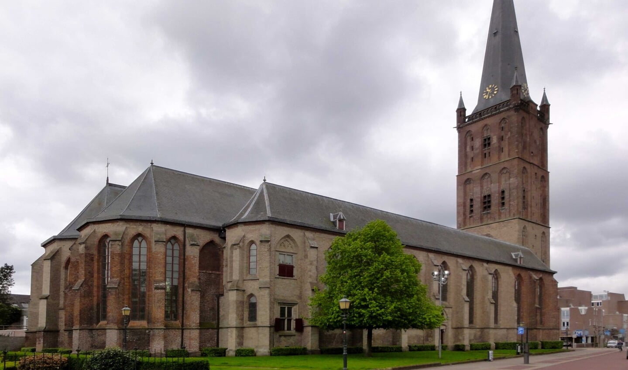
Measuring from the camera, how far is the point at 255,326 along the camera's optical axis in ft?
133

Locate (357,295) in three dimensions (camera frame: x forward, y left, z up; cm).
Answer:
(3862, -294, -742)

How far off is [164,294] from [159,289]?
0.47 meters

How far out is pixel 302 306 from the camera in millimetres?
43375

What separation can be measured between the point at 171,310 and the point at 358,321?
13.3m

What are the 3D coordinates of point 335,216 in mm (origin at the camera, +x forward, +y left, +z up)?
(48562, -1850, -2701)

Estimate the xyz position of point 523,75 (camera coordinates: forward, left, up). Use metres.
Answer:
(77.69, -28.35, 14.86)

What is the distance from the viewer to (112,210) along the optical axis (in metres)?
41.8

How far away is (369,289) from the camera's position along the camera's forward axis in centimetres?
3925

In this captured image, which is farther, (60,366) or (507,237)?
(507,237)

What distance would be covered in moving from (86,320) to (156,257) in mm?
6300

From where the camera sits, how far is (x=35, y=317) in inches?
1964

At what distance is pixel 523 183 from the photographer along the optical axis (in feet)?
245

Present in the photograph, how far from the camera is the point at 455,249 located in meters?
60.7

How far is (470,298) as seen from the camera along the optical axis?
61.5 metres

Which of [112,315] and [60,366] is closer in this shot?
[60,366]

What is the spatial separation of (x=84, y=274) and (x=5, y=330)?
1575 inches

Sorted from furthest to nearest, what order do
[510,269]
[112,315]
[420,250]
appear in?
1. [510,269]
2. [420,250]
3. [112,315]

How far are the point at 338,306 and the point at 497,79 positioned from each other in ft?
166

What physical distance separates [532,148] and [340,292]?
4854cm

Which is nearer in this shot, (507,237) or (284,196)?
(284,196)

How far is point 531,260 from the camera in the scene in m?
72.9

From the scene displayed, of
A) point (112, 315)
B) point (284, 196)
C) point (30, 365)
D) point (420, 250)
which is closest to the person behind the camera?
point (30, 365)
